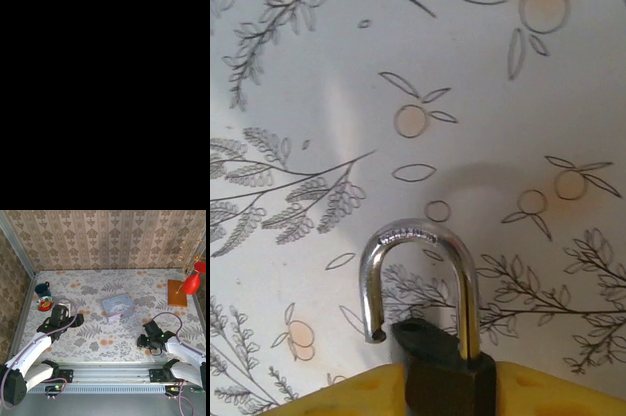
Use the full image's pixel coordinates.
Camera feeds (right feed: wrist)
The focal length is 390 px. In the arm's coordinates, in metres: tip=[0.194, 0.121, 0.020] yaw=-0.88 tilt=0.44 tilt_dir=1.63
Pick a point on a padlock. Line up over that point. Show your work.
Padlock: pixel (435, 348)
Spot straight below the gripper: (447, 382)
Error right in the picture ≈ -0.002 m
Error up in the picture ≈ 0.010 m
Picture right, in the arm's axes = (cos(yaw), sin(yaw)) = (cos(-0.88), sin(-0.88)) = (0.637, -0.771)
Picture up, in the arm's axes = (-sin(yaw), cos(yaw)) = (0.771, 0.637)
Move = error right × picture right + error up × picture up = -0.002 × (0.637, -0.771) + 0.010 × (0.771, 0.637) = (0.006, 0.008) m
New position = tip + move = (0.194, 0.121) + (0.006, 0.008) = (0.200, 0.129) m
Distance to move = √(0.006² + 0.008²) = 0.010 m
Already lined up (within 0.02 m)? 0.010 < 0.02, so yes
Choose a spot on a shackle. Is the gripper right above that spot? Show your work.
Shackle: pixel (417, 236)
Spot straight below the gripper: (447, 382)
Error right in the picture ≈ -0.006 m
Error up in the picture ≈ 0.036 m
Picture right, in the arm's axes = (cos(yaw), sin(yaw)) = (cos(-0.88), sin(-0.88)) = (0.637, -0.771)
Picture up, in the arm's axes = (-sin(yaw), cos(yaw)) = (0.771, 0.637)
Move = error right × picture right + error up × picture up = -0.006 × (0.637, -0.771) + 0.036 × (0.771, 0.637) = (0.024, 0.028) m
New position = tip + move = (0.194, 0.121) + (0.024, 0.028) = (0.218, 0.149) m
Distance to move = √(0.024² + 0.028²) = 0.037 m
Lined up (within 0.02 m)? 0.037 ≥ 0.02, so no
